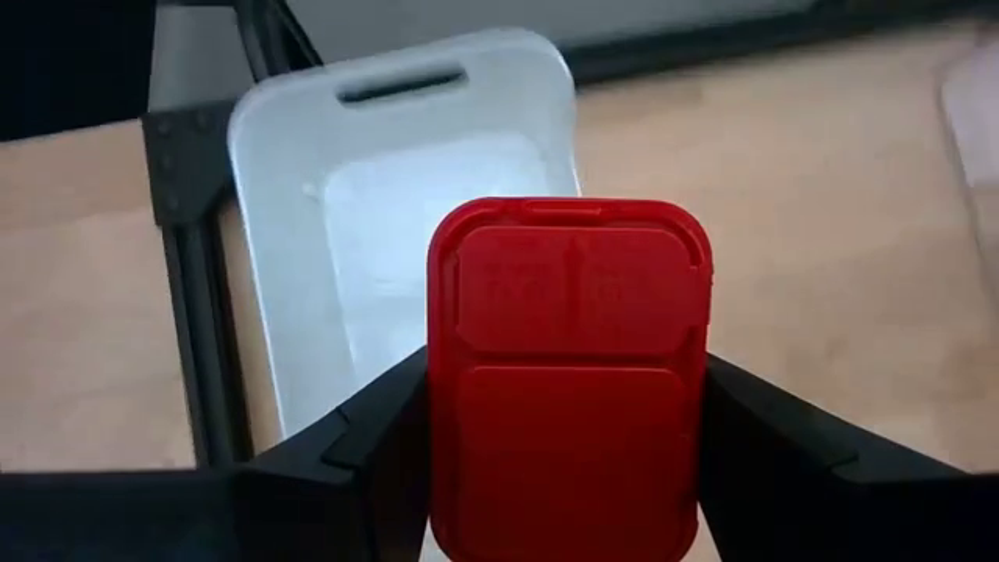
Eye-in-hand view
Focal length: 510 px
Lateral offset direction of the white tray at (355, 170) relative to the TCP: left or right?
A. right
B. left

B. left

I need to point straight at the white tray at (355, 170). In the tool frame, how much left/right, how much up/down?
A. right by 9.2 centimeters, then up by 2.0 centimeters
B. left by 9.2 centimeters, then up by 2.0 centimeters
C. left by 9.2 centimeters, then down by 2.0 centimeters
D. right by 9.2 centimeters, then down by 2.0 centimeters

B. left by 9.2 centimeters, then up by 2.0 centimeters

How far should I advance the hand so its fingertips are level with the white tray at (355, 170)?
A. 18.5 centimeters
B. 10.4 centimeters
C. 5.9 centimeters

A. 18.5 centimeters

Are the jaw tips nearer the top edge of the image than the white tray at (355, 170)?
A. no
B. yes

A. no

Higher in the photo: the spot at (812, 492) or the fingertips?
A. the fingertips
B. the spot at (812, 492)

A. the fingertips

